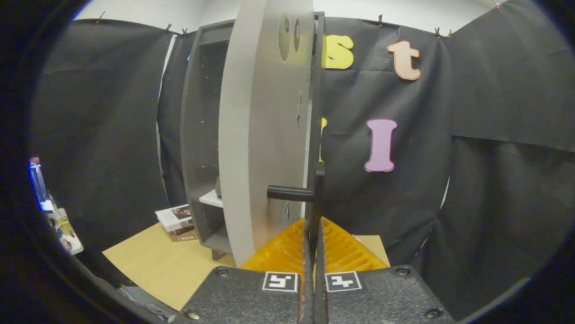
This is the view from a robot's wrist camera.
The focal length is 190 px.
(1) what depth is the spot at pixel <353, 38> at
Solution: Depth: 58.5 centimetres.
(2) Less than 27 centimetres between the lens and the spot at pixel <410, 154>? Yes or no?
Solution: no
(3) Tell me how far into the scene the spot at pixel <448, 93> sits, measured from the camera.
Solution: I'd estimate 59.2 centimetres.
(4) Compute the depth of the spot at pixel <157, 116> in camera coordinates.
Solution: It's 91.4 centimetres away.
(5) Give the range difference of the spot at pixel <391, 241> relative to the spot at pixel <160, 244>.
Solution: by 34.8 centimetres
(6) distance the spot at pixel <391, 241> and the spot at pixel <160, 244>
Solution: I'd say 94.0 centimetres.
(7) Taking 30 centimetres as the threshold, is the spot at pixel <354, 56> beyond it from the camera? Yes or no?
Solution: yes
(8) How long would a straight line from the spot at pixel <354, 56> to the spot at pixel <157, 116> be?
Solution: 107.0 centimetres
